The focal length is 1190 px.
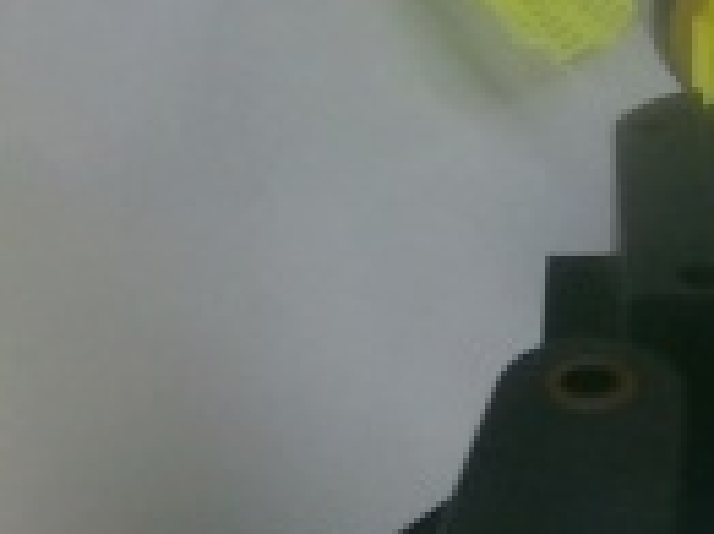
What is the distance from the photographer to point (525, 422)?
0.070m

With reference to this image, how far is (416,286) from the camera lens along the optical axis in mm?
194

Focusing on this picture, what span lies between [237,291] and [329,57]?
5.2 cm

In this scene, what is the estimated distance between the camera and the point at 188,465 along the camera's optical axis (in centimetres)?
18.4

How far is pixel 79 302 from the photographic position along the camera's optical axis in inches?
8.11

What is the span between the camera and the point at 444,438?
0.177 m

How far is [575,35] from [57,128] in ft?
0.315

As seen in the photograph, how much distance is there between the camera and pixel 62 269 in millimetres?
211

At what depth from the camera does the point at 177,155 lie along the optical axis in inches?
8.69

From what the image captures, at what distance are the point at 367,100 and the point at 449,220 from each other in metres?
0.033

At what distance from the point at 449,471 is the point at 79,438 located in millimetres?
56

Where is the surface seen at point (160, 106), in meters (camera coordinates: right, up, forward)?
(-0.035, 0.030, 0.228)

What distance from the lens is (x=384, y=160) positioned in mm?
210

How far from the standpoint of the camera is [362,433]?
0.593ft

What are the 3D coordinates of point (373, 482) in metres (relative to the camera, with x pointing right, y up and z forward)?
(0.003, -0.030, 0.176)

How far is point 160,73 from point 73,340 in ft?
0.189

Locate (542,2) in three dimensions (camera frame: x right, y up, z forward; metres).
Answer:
(0.034, 0.049, 0.216)
